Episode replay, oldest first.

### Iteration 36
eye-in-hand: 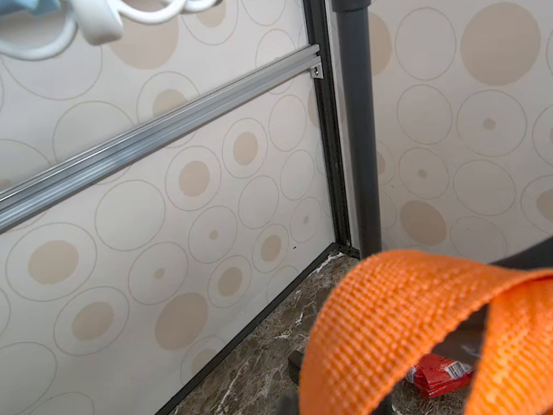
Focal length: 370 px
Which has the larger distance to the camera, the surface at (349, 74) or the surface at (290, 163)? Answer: The surface at (290, 163)
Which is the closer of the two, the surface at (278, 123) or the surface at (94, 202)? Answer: The surface at (94, 202)

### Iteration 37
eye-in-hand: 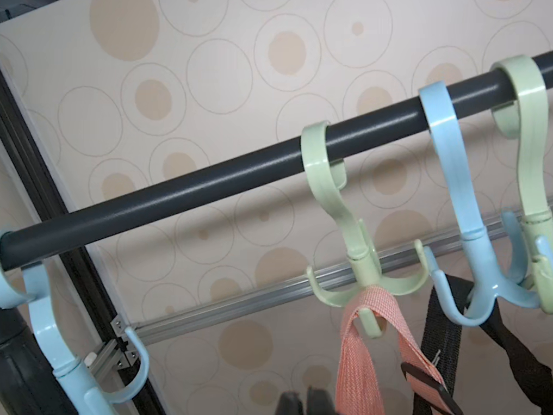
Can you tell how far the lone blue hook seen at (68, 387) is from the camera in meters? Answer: 0.23 m

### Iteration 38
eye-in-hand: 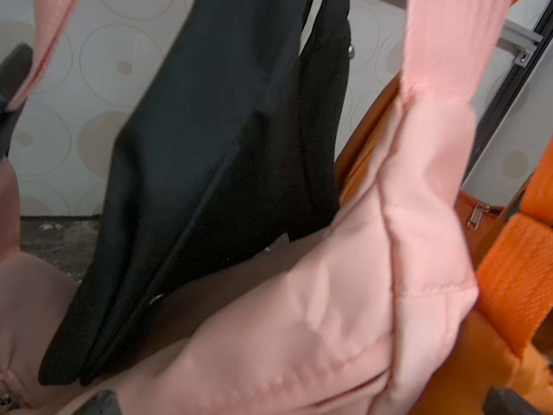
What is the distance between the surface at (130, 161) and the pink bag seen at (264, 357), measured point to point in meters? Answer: 0.06 m
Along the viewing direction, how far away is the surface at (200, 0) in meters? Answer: 0.09 m
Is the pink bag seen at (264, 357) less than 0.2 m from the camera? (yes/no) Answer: Yes

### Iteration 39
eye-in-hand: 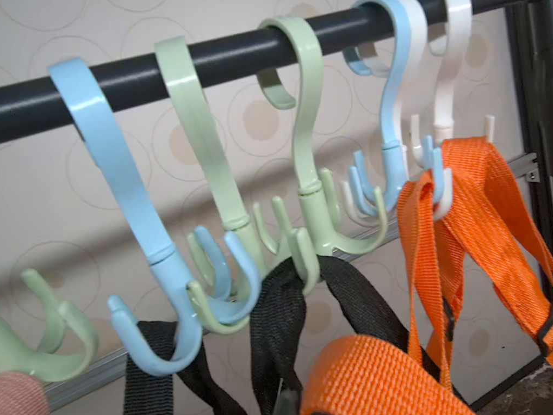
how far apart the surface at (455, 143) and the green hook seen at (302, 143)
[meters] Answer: 0.11 m
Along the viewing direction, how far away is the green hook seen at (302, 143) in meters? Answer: 0.20 m
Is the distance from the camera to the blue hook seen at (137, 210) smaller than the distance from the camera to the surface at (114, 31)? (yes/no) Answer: Yes

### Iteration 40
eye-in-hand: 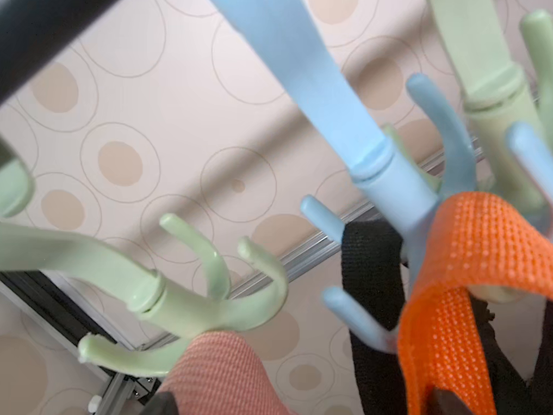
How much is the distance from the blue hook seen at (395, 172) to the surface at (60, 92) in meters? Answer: 0.50 m

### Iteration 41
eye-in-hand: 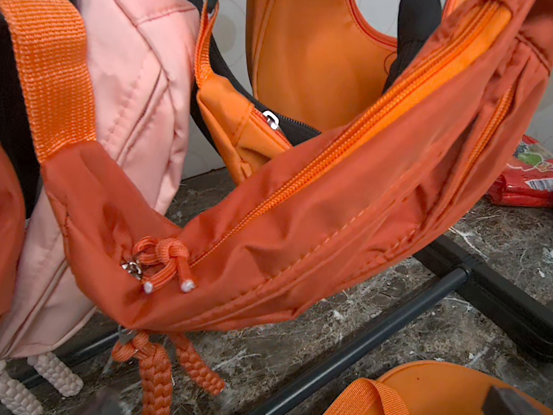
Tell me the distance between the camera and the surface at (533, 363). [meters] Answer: 0.37 m
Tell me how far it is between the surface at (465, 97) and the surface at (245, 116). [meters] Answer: 0.11 m
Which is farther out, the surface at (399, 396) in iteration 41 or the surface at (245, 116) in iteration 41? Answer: The surface at (399, 396) in iteration 41
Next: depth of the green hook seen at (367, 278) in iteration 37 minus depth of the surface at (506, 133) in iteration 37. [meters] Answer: 0.03 m
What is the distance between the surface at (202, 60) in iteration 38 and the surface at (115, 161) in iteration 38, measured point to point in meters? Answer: 0.04 m
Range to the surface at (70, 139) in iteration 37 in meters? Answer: 0.62 m
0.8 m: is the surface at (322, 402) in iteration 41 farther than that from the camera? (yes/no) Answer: No
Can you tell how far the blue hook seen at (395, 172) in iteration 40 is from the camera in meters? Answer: 0.09 m
